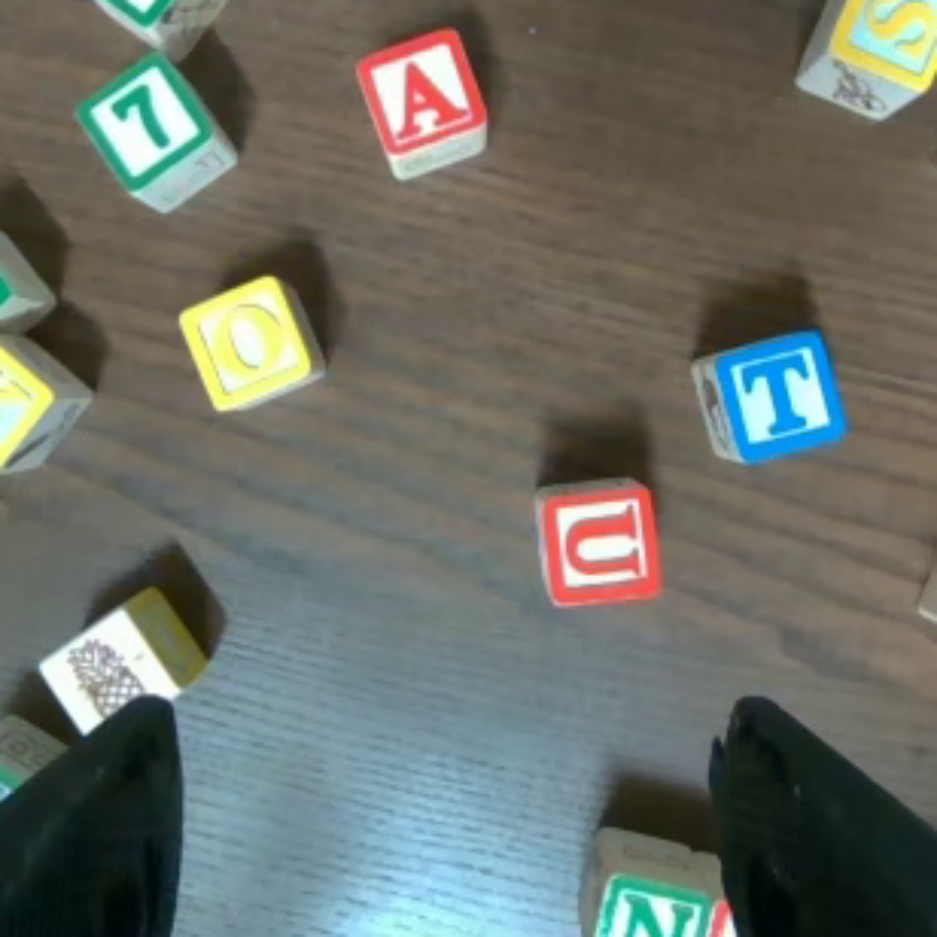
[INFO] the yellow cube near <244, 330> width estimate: 32mm
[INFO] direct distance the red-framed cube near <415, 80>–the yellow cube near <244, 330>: 83mm
